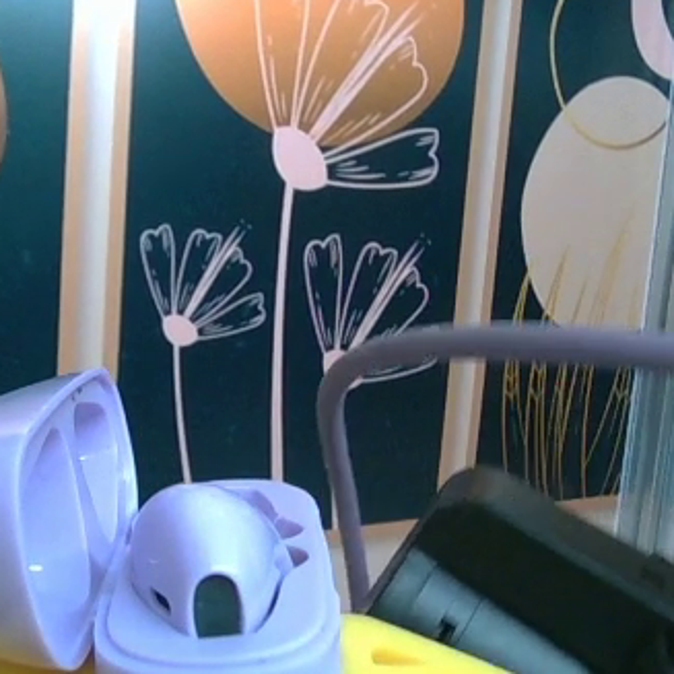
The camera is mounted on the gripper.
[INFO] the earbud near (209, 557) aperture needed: 14 mm
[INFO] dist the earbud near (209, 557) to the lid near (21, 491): 15 mm
